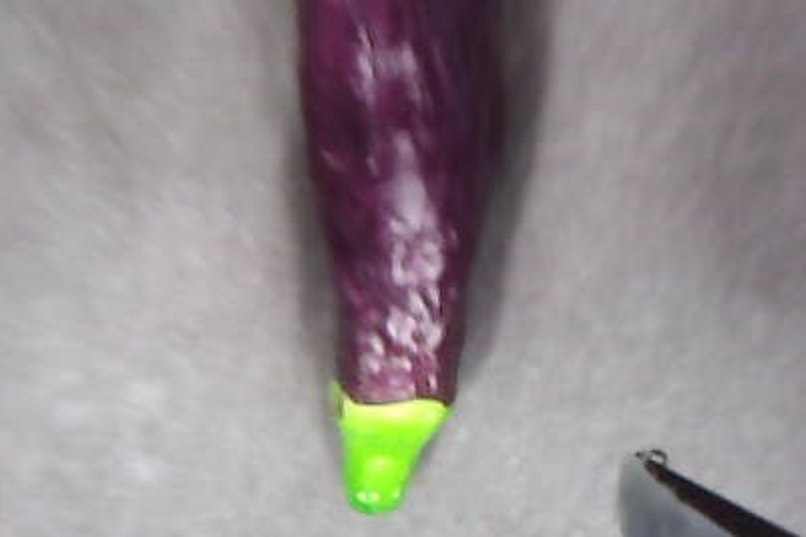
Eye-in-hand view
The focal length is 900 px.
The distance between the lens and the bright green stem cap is 0.168 m.
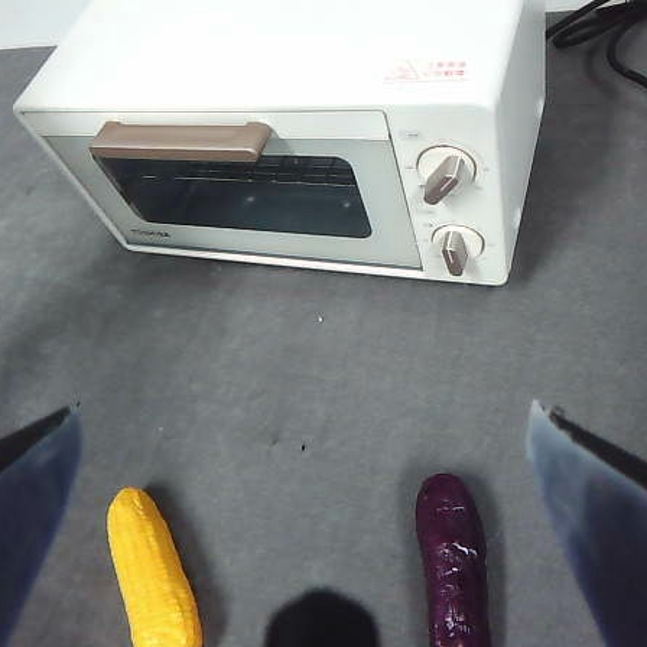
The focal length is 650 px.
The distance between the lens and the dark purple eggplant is 0.395 m.
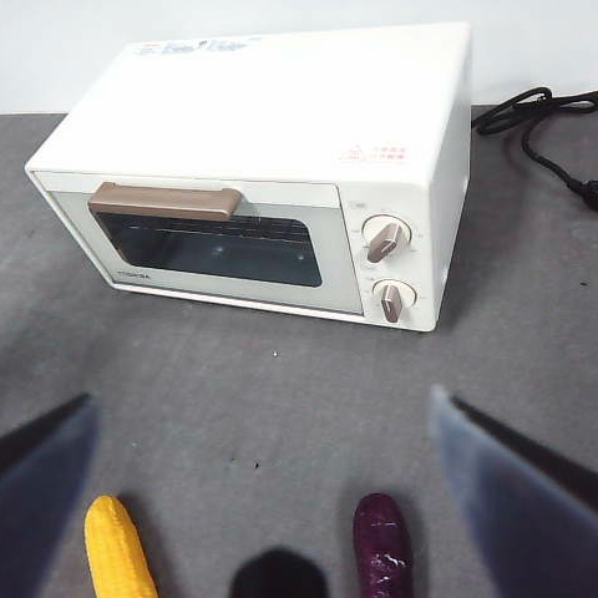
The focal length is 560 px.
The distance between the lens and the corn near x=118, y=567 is 0.424 m.
